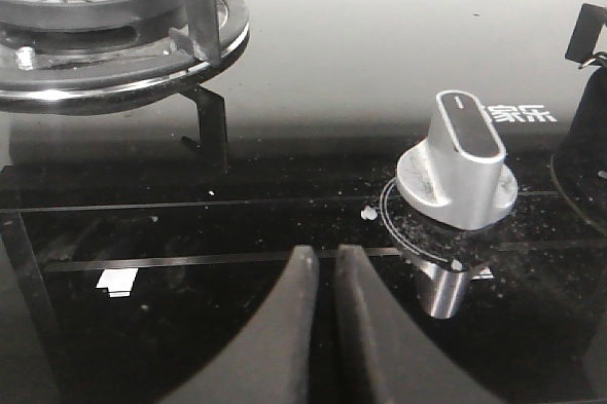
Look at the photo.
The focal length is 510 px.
Side offset from my fingertips to the knob at (455,177)? -> Right: 1.7 inches.
Along the approach axis, how far is the knob at (455,177) ahead of the jaws? -> Approximately 2.0 inches.
Estimate the vertical offset, in the gripper's frame, from the end-effector axis to the knob at (455,177). -> Up: 0.1 inches.
